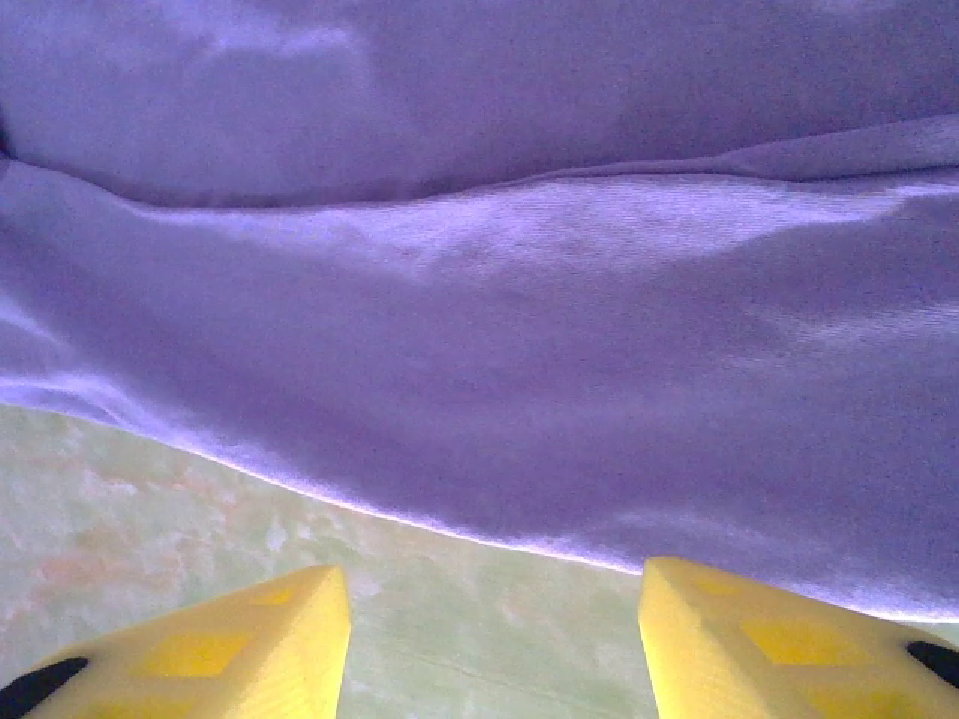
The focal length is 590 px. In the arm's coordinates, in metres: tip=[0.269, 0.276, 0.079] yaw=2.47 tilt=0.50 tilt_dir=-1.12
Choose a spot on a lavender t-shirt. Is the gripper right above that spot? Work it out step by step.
Lavender t-shirt: pixel (495, 375)
Spot straight below the gripper: (603, 451)
Gap right in the picture ≈ -0.029 m
Gap up in the picture ≈ 0.018 m
Picture right, in the arm's axes = (cos(yaw), sin(yaw)) = (cos(2.47), sin(2.47)) = (-0.783, 0.622)
Picture up, in the arm's axes = (-sin(yaw), cos(yaw)) = (-0.622, -0.783)
Move = gap right × picture right + gap up × picture up = -0.029 × (-0.783, 0.622) + 0.018 × (-0.622, -0.783) = (0.012, -0.032) m
New position = tip + move = (0.269, 0.276) + (0.012, -0.032) = (0.281, 0.244) m
Distance to move = √(0.012² + (-0.032)²) = 0.034 m
Lined up (within 0.02 m)? 0.034 ≥ 0.02, so no
